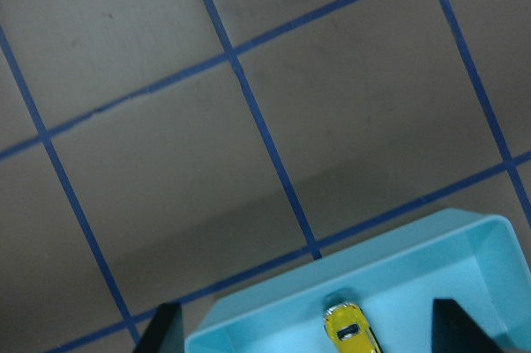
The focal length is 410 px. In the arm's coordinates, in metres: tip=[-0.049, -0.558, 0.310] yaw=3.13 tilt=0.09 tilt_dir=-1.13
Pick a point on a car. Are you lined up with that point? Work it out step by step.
Car: at (346, 325)
Where the gripper would land: (296, 208)
Offset right in the image ≈ 0.051 m
Offset up in the image ≈ -0.126 m
Image right, in the arm's axes = (cos(yaw), sin(yaw)) = (cos(3.13), sin(3.13)) = (-1.000, 0.012)
Image up, in the arm's axes = (-sin(yaw), cos(yaw)) = (-0.012, -1.000)
Move = offset right × image right + offset up × image up = 0.051 × (-1.000, 0.012) + (-0.126) × (-0.012, -1.000) = (-0.049, 0.127) m
Target = tip + move = (-0.049, -0.558) + (-0.049, 0.127) = (-0.098, -0.431) m
Length of the move = √((-0.049)² + 0.127²) = 0.136 m
Lined up (within 0.02 m)? 0.136 ≥ 0.02, so no
